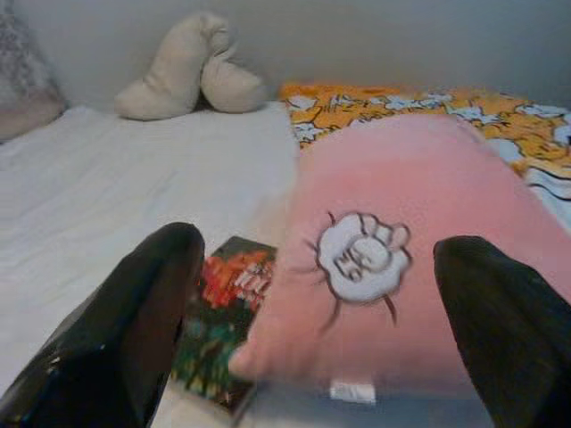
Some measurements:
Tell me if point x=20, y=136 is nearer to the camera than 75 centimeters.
nope
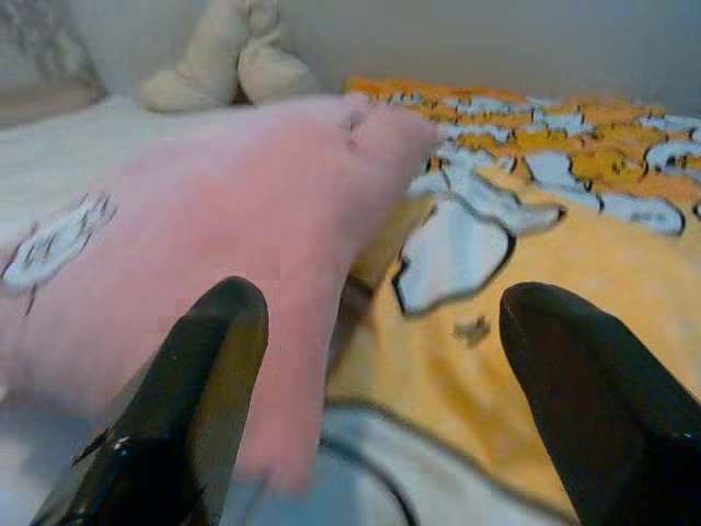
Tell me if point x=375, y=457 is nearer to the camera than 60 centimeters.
yep
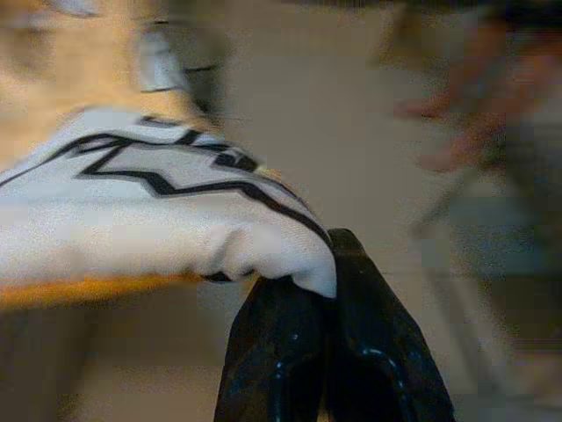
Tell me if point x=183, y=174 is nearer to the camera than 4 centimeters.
nope
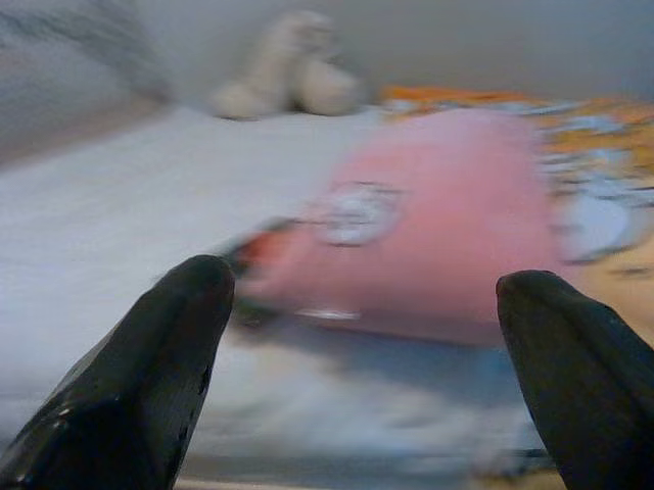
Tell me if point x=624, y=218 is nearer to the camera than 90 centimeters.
yep
